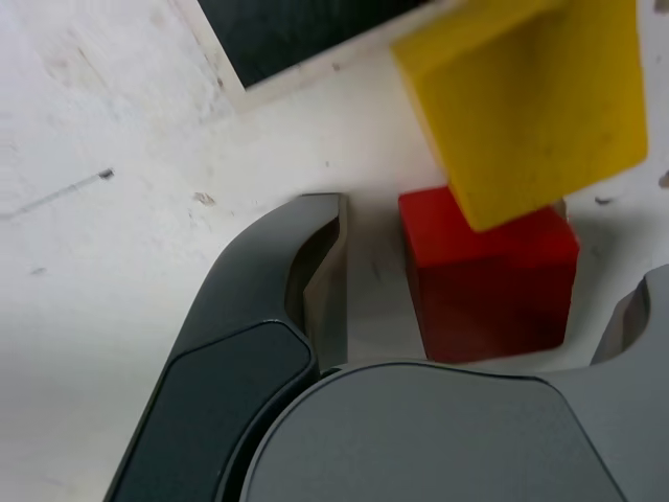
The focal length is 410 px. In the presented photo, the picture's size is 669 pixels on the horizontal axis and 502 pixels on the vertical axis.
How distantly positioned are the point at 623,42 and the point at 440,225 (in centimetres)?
5.5

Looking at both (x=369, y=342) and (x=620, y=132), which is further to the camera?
(x=369, y=342)

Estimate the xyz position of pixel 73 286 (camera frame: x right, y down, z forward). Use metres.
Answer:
(-0.093, 0.012, 0.146)

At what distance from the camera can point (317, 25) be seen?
0.10 meters

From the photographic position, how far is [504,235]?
10.6 cm

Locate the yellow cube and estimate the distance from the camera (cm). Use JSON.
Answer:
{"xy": [533, 105], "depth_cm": 8.2}

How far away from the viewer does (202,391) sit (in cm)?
6.5

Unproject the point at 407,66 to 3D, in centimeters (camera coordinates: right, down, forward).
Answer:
(1.6, -3.9, 8.5)

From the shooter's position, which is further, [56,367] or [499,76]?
[56,367]

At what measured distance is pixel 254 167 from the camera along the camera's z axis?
0.12 meters

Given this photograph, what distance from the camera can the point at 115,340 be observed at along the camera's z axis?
0.534ft

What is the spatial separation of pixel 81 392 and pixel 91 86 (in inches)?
5.48

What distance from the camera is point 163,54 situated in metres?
0.10

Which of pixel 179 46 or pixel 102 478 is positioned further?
pixel 102 478

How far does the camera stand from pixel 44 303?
0.496 feet

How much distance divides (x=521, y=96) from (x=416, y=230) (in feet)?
0.14

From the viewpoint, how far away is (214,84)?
0.354 ft

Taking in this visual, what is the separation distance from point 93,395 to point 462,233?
17.5 centimetres
